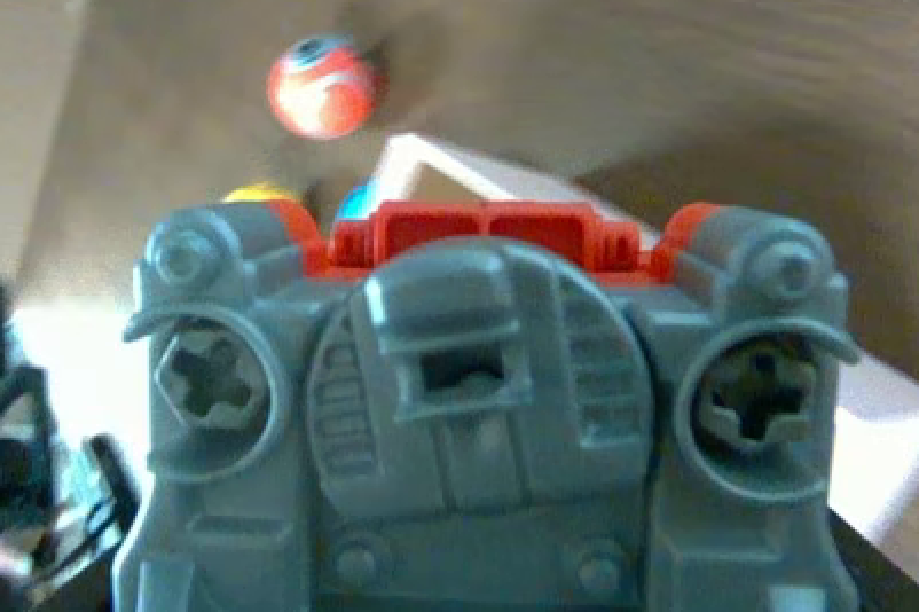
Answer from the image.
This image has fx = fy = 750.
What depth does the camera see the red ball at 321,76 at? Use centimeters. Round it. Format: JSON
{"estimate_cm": 44}
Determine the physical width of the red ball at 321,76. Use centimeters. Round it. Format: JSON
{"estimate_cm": 6}
